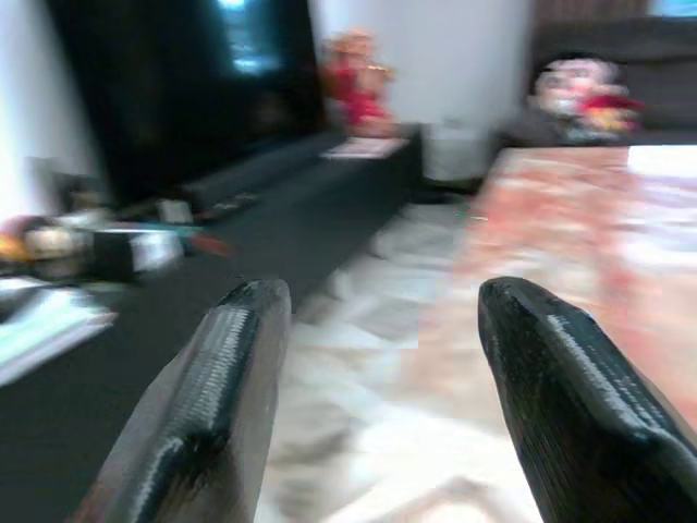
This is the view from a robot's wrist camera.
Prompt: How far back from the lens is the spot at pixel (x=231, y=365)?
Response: 2.5 in

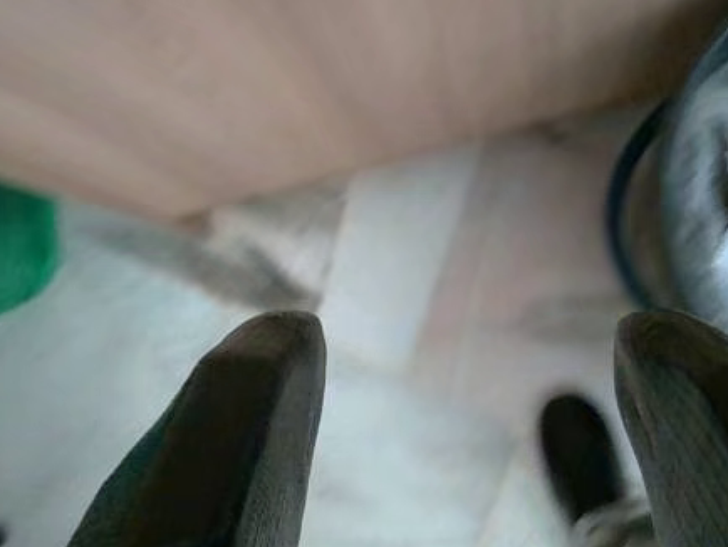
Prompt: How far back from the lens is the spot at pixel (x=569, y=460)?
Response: 24.6 in

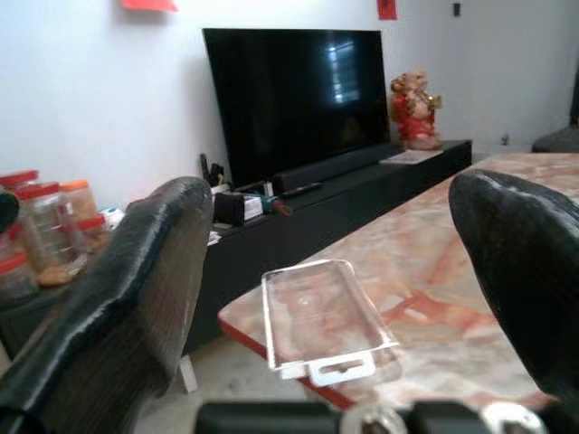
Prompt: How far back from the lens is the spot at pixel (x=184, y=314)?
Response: 2.9 in

